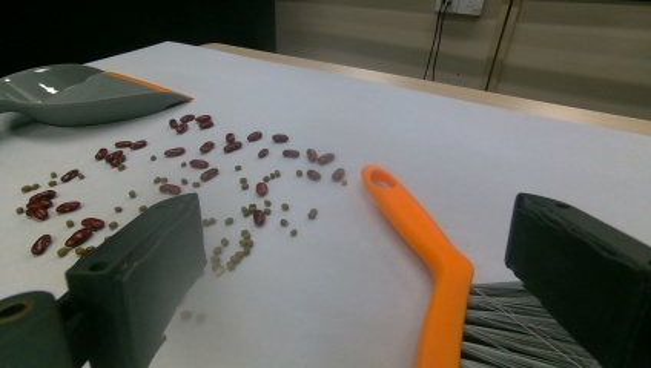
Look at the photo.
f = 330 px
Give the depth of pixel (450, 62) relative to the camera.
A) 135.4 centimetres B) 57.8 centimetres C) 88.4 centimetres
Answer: A
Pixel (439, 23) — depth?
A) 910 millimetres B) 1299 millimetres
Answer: B
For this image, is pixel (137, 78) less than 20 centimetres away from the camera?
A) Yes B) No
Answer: B
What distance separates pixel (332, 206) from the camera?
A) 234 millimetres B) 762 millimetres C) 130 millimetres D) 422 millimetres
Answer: A
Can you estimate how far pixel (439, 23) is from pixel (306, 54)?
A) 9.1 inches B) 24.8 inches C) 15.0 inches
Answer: B
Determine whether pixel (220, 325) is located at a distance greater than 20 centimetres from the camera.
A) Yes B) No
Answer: B
